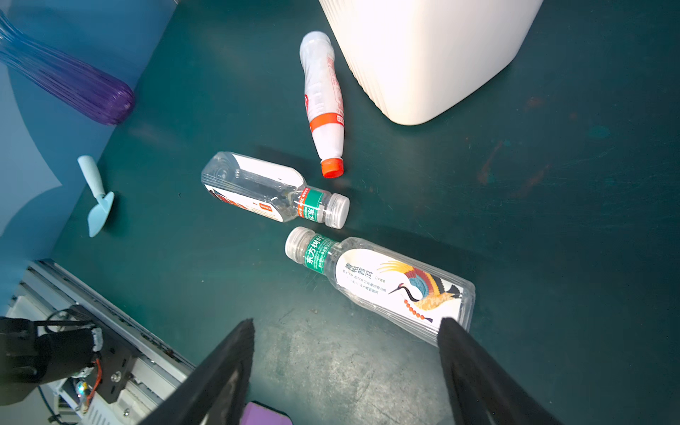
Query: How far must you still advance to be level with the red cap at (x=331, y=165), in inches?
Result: 9.6 inches.
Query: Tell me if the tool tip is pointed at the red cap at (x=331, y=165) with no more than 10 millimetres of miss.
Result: No.
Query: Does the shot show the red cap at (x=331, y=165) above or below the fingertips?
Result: Above.
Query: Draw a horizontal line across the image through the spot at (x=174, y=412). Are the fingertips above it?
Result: Yes.
